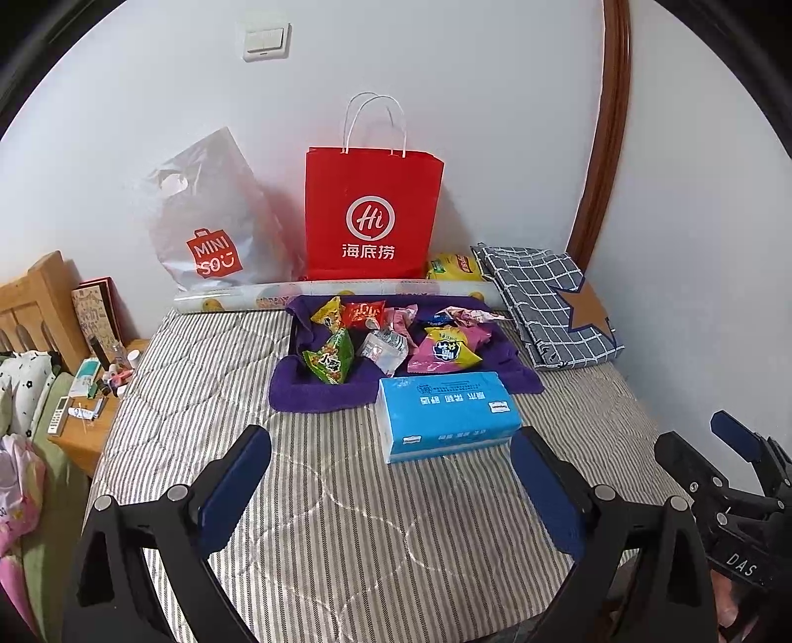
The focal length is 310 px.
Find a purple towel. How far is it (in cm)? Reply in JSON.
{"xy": [295, 389], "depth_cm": 35.0}
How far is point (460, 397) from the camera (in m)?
0.336
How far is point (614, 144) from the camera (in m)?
0.479
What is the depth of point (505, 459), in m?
0.342
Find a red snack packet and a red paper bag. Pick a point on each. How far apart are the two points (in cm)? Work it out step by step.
Red snack packet: pixel (359, 315), depth ≈ 42.6 cm
Red paper bag: pixel (370, 202), depth ≈ 47.7 cm
Gap across the image ≈ 20.2 cm
Depth gap = 47.7 - 42.6 = 5.1 cm
Distance = √(gap across the image² + depth gap²) = √(20.2² + 5.1²) = 20.8 cm
